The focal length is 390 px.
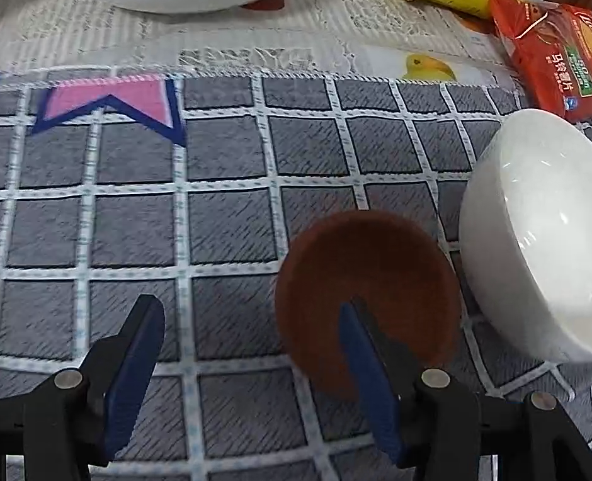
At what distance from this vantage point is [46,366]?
0.399ft

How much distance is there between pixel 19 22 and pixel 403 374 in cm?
30.2

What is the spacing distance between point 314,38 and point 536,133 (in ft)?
0.464

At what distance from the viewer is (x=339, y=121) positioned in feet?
0.642

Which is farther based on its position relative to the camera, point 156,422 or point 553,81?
point 553,81

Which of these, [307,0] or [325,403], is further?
[307,0]

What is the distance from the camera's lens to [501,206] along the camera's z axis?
0.411 feet

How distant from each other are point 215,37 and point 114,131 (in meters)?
0.086

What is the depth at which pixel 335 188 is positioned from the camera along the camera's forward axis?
0.592ft

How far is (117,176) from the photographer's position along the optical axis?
0.159 m

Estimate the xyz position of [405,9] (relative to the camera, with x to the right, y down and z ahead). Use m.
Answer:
(0.096, -0.187, 0.271)

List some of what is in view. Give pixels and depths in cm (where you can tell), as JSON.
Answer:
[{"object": "brown dish", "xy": [366, 296]}, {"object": "grey checked cloth", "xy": [131, 208], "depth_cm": 15.6}]

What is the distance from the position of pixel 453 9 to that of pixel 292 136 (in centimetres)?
24.6

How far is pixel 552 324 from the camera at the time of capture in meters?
0.114

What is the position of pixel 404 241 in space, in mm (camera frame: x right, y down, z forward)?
(43, 1, 148)

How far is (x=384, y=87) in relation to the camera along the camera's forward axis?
0.692ft

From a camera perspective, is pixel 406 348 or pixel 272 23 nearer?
pixel 406 348

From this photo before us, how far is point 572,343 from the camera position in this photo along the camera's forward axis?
112mm
